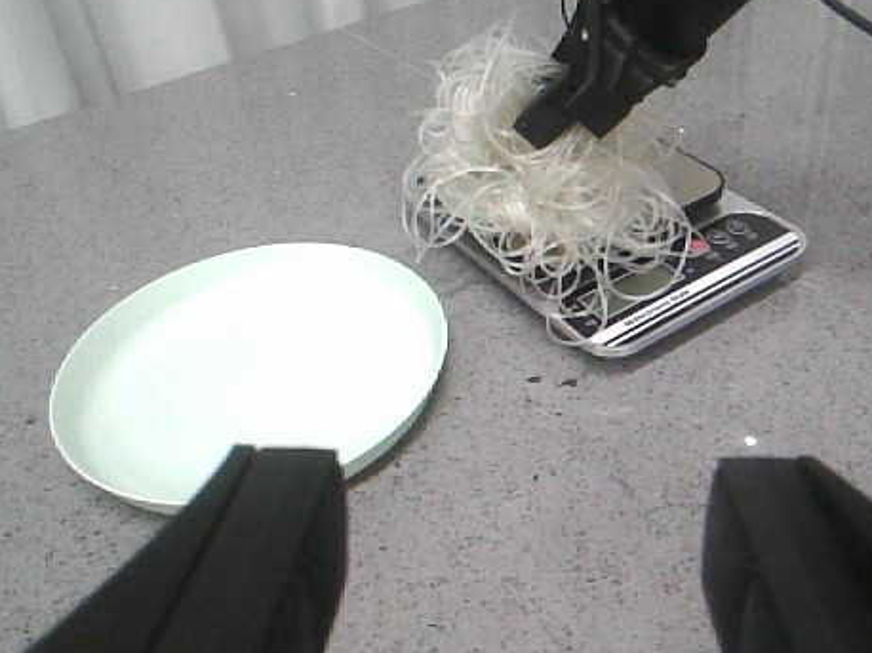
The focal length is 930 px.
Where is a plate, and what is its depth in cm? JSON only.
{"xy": [278, 343], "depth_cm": 47.5}
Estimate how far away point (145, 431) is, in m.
0.43
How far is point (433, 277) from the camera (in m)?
0.52
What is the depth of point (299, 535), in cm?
9.4
